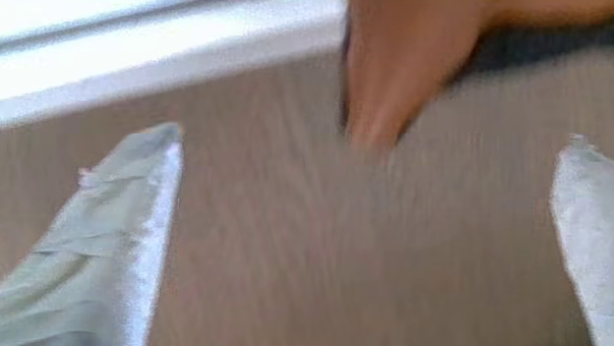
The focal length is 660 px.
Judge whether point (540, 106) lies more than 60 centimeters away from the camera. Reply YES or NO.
NO
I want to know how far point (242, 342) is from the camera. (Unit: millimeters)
Its depth is about 407 millimeters.
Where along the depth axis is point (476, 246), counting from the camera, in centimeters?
Maybe 43.1 centimeters.
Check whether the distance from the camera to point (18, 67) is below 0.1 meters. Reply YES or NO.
NO
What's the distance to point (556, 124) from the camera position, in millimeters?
The depth is 426 millimeters.
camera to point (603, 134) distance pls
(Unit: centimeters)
43.5 centimeters from the camera.
